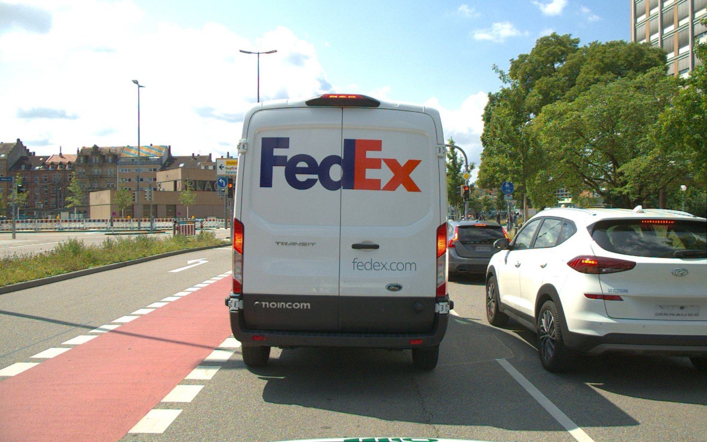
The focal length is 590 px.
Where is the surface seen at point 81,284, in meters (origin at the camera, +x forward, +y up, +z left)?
(12.68, -1.37, 5.92)

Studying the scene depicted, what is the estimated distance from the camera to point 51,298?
10688 mm

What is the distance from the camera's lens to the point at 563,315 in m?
5.90

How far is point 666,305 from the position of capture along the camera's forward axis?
5.37 meters

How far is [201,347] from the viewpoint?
7028 millimetres

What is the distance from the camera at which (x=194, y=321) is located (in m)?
8.63

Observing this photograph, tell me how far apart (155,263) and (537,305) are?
1394cm

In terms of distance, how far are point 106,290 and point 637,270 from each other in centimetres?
995

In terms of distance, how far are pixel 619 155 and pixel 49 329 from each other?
1216 inches

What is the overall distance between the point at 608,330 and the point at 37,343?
6390mm

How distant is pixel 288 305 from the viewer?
521cm

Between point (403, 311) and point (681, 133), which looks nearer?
point (403, 311)

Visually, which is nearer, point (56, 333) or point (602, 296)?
point (602, 296)

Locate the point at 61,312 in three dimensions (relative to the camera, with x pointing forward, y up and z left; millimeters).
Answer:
(9207, -1411, 4617)

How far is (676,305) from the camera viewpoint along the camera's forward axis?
17.6ft

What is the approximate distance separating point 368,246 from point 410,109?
4.05ft

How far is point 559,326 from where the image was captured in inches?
233

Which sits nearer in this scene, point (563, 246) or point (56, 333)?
point (563, 246)

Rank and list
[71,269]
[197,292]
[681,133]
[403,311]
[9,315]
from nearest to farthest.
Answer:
[403,311], [9,315], [197,292], [71,269], [681,133]

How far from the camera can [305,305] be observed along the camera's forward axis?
510 centimetres

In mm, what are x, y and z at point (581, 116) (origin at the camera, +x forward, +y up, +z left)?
(30352, 4899, -11330)

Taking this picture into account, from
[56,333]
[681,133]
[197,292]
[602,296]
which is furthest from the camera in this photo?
[681,133]

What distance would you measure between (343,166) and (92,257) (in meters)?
13.0
